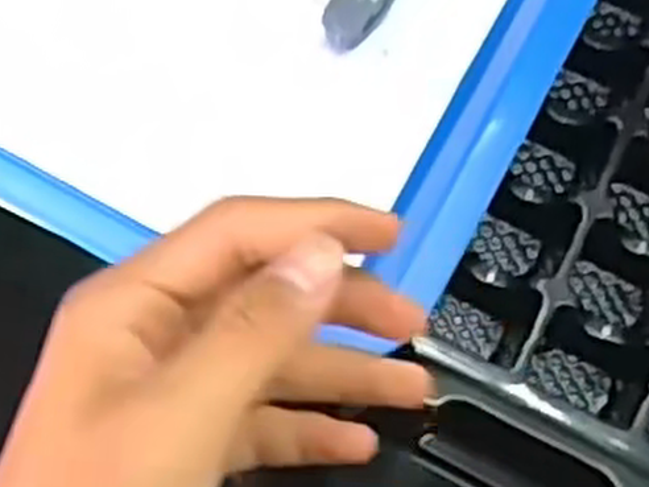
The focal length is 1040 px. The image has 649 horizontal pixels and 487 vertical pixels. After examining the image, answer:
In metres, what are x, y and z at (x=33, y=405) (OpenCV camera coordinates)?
(-0.069, 0.039, 0.239)

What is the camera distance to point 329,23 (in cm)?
37.5

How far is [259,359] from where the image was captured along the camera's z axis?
0.752 feet

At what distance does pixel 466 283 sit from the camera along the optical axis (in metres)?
0.343

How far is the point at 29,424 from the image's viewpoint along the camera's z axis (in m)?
0.235

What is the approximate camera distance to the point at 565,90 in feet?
1.303

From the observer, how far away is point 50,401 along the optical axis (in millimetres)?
235

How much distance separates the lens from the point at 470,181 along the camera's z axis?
344 mm

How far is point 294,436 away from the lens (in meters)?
0.283

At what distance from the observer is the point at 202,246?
256 mm
